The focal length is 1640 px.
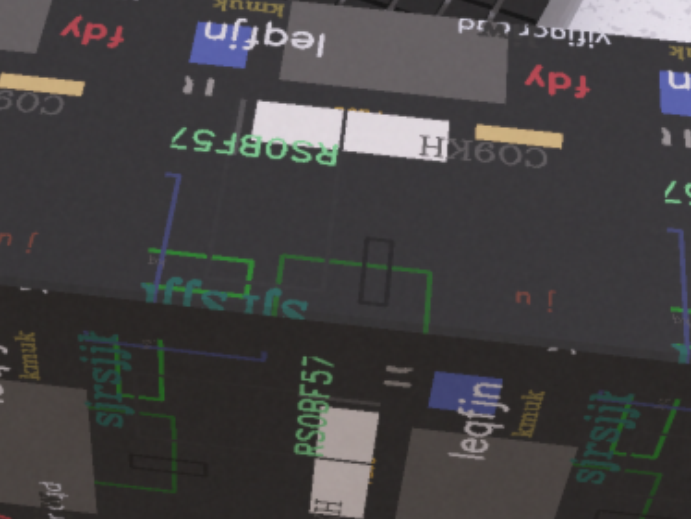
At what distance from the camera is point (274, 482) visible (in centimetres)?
22.9

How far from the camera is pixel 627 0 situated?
0.701 m

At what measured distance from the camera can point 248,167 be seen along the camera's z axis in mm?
216

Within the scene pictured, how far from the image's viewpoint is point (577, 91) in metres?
0.230

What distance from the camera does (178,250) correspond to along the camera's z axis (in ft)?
0.675

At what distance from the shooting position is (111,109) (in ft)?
0.725

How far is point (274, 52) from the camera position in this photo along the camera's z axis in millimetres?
231

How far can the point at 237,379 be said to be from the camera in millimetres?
211
